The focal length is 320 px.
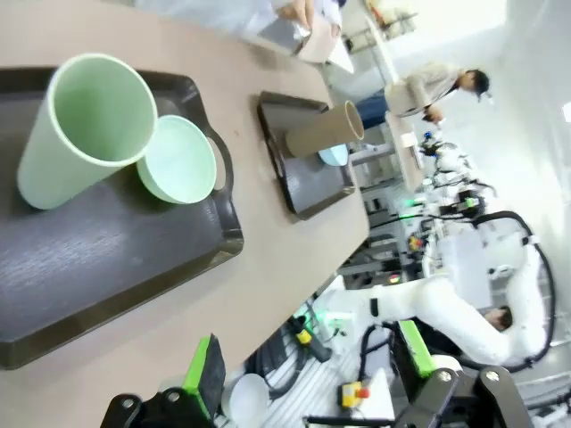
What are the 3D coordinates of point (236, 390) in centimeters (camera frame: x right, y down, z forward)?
(-9.1, 32.2, 55.0)

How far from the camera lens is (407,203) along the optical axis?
2.602 meters

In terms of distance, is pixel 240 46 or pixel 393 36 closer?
pixel 240 46

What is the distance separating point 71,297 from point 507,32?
4.972 meters

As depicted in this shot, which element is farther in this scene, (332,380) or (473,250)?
(473,250)

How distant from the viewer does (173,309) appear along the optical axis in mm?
385

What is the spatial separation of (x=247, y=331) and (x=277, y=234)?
0.661 ft

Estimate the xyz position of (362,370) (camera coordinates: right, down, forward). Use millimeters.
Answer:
(306, 597, 1163)

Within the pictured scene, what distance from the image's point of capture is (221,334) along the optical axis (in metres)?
0.445

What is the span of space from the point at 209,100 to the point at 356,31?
157.90 inches

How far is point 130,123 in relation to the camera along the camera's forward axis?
230 millimetres

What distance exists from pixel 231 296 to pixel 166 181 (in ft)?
0.654

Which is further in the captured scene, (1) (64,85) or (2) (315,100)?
(2) (315,100)

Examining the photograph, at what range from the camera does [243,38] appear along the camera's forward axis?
66.0cm

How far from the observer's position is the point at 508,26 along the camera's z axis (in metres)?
3.015

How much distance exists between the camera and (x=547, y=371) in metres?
2.196

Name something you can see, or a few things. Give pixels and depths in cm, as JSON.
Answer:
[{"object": "dark tray", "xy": [108, 268], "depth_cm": 31.8}, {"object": "pale green bowl", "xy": [179, 160], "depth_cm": 41.1}, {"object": "pale green cup", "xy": [85, 129], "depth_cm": 25.1}]

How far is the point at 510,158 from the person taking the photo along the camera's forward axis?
3.767m
